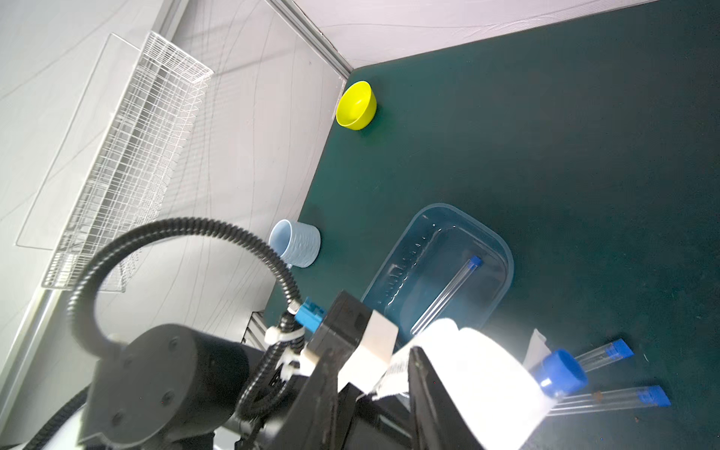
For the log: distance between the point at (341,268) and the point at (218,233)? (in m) Roughly 0.432 m.
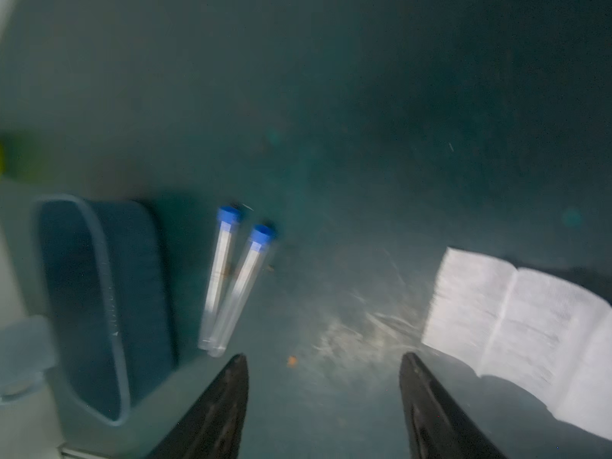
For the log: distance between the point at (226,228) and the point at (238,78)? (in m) Roughly 0.133 m.
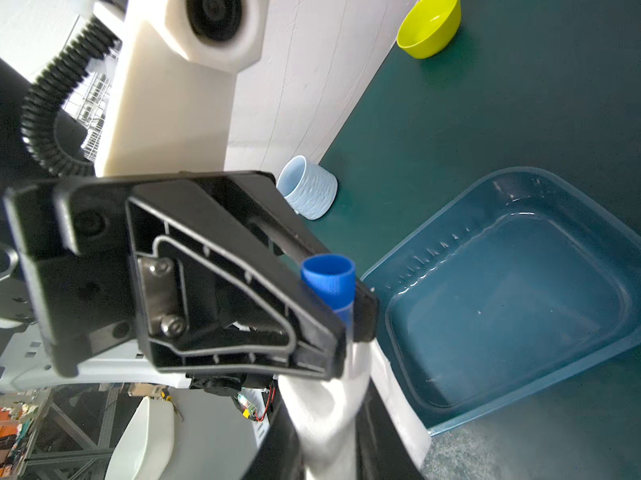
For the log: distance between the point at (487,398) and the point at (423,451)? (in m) Roughly 0.204 m.
